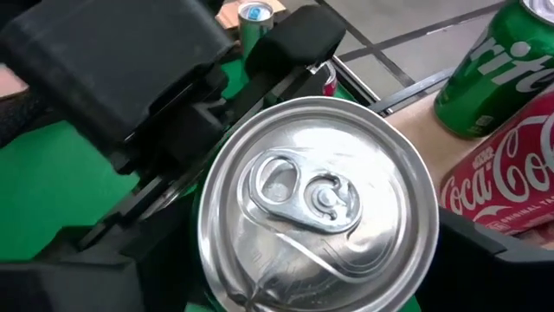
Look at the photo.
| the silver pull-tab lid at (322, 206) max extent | 0.029 meters. |
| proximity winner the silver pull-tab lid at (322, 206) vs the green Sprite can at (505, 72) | The silver pull-tab lid. |
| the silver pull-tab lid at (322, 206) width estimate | 0.016 meters. |
